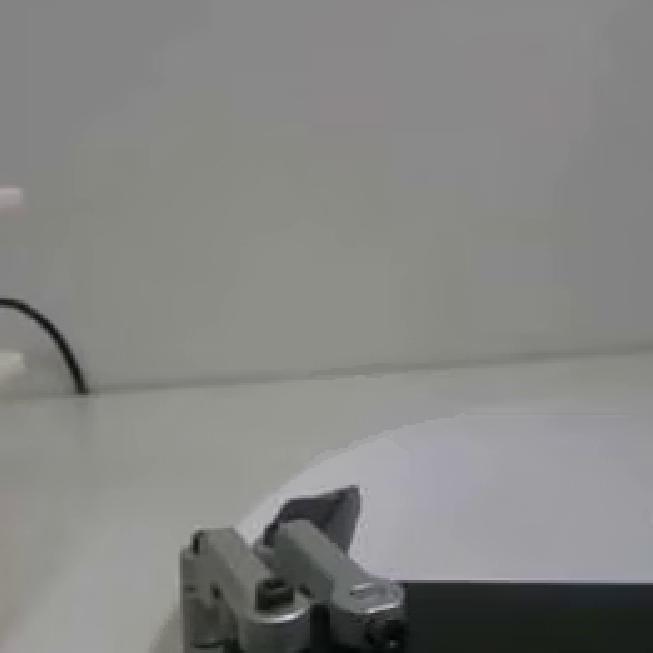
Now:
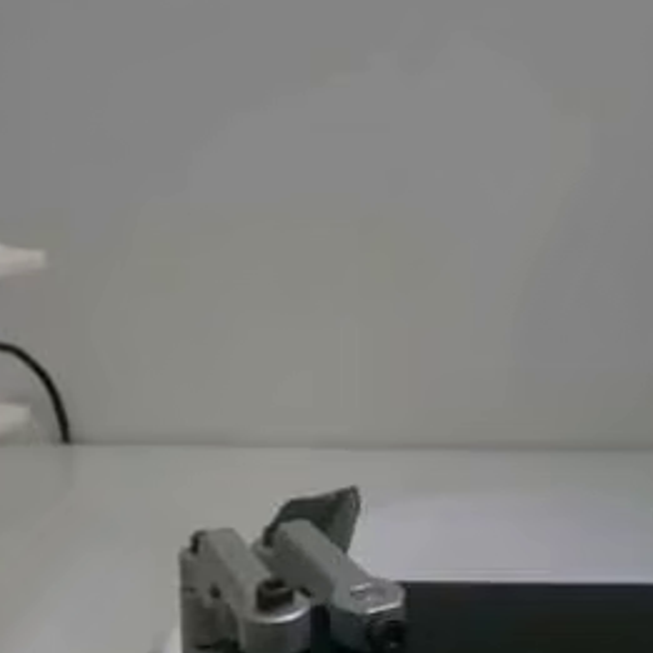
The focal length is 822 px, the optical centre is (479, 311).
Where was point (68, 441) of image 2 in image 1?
[83, 392]
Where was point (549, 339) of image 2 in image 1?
[562, 244]
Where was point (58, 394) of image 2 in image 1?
[67, 345]
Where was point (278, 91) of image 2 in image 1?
[254, 7]
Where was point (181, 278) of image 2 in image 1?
[176, 216]
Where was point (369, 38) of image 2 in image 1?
out of view
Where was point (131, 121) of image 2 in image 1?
[103, 55]
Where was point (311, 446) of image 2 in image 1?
[329, 376]
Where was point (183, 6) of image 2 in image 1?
out of view
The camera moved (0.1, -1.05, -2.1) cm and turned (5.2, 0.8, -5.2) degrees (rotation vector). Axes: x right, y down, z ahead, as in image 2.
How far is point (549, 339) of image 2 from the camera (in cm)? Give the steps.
Match in image 1: (562, 244)
Lens distortion: small
Corrected for the turn = (562, 244) rotated by (-5.2, -0.8, 5.2) degrees = (553, 326)
Disparity in y = 326 - 339 = -13 px
Pixels from centre = 326 - 311 = 15 px
Depth = (focal length * move down - pixels from centre * move ahead) / disparity = (822 * (-1.05) - 15 * (-2.1)) / (-13) = (-863.1 - (-31.5)) / (-13) = -831.6 / (-13) = 64.0 cm
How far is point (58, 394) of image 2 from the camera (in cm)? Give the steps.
Match in image 1: (67, 345)
Lens distortion: small
Corrected for the turn = (67, 345) rotated by (-5.2, -0.8, 5.2) degrees = (45, 382)
Disparity in x = 45 - 58 = -13 px
Pixels from centre = 45 - 479 = -434 px
Depth = (focal length * move right - pixels from centre * move ahead) / disparity = (822 * 0.1 - (-434) * (-2.1)) / (-13) = (82.2 - 911.4) / (-13) = -829.2 / (-13) = 63.8 cm
